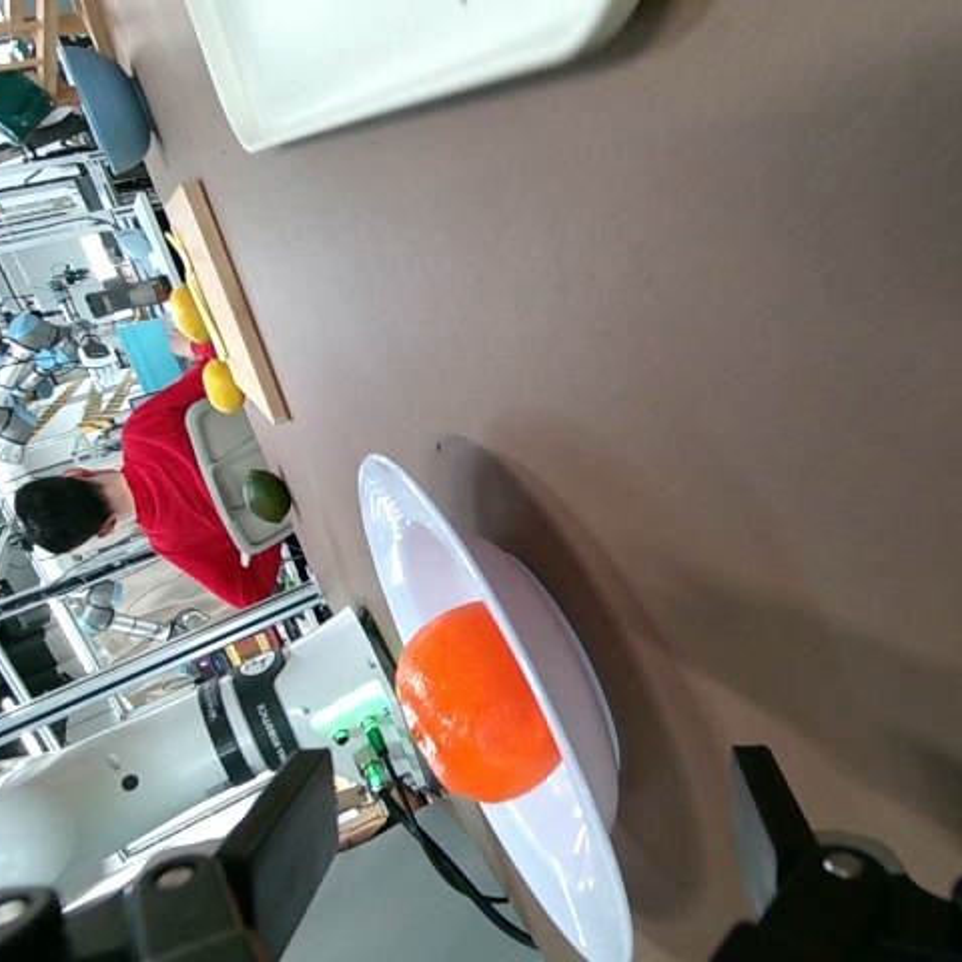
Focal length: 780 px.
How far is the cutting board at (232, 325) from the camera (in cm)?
74.2
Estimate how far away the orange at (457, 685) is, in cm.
28.3
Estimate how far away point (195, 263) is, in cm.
91.6
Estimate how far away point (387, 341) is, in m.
0.355
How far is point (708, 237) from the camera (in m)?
0.140
